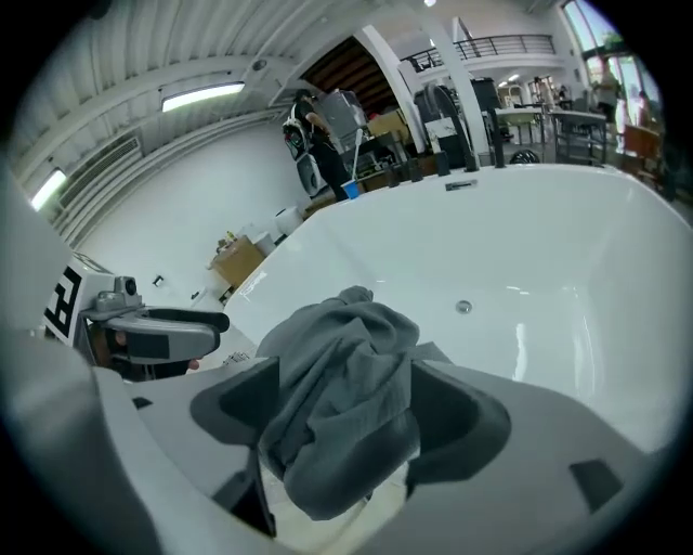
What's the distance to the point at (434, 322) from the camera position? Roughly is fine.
61 cm
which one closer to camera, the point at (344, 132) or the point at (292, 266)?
the point at (292, 266)
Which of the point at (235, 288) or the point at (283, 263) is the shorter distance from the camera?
the point at (283, 263)
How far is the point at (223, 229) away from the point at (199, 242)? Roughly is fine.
47 cm
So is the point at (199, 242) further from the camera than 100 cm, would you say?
yep
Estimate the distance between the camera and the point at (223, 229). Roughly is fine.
240 cm
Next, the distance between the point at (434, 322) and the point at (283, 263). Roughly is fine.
70 cm
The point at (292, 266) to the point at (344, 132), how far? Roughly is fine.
306 cm
